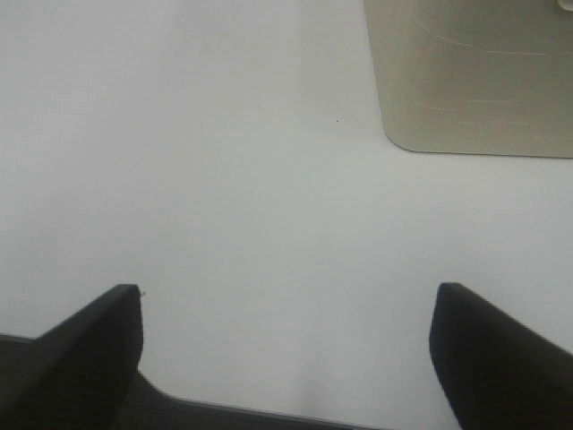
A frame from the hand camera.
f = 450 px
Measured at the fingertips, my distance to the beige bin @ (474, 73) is 257 millimetres.
